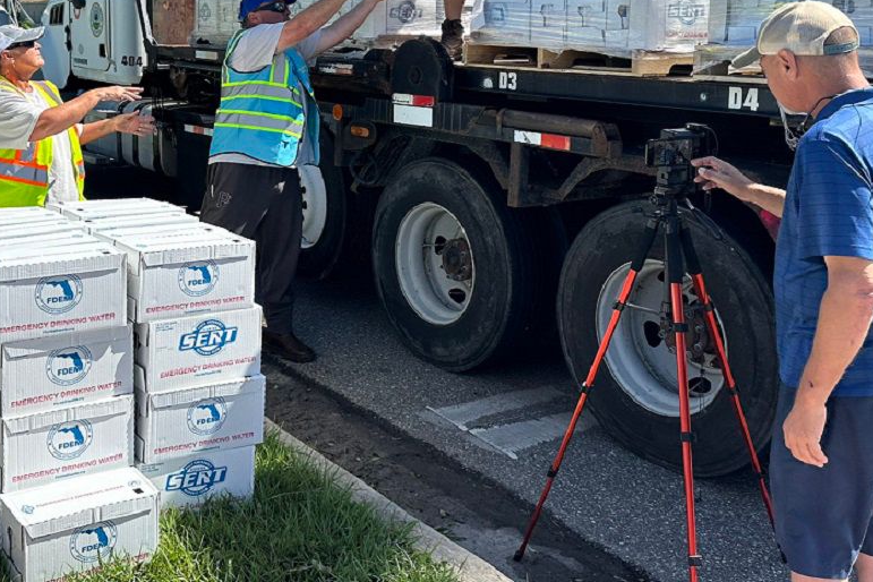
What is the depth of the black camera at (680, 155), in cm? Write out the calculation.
Edges: (689, 122), (689, 196)
True size ≈ 23.1 cm
Apparent size = 196 - 122 = 74 px
Focal length ≈ 1100 px
Distance from the camera = focal length * true size / apparent size = 1100 * 23.1 / 74 = 343.4 cm
